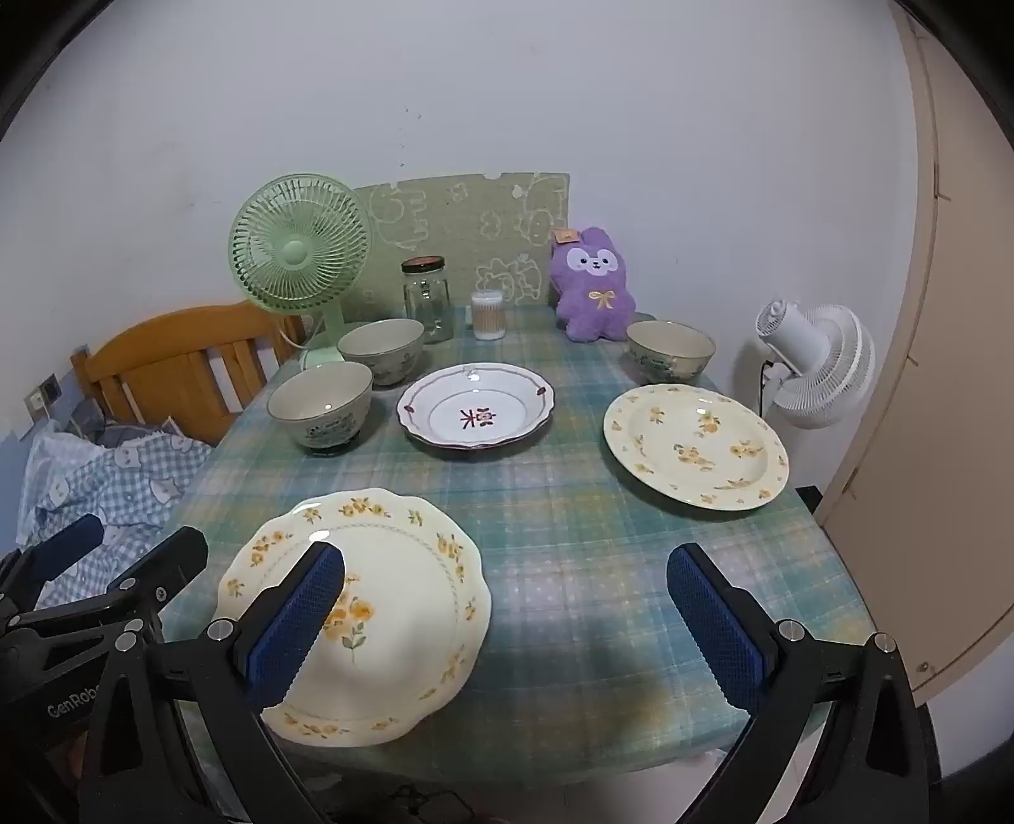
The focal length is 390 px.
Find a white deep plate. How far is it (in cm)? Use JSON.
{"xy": [473, 404], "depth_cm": 46.8}
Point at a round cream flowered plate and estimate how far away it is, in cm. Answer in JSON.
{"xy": [396, 648], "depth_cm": 23.0}
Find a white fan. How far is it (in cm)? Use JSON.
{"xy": [825, 350], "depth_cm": 56.9}
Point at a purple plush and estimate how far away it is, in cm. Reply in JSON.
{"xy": [589, 270], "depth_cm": 59.5}
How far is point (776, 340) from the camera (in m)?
0.60
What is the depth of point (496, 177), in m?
0.59
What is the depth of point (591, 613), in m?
0.26
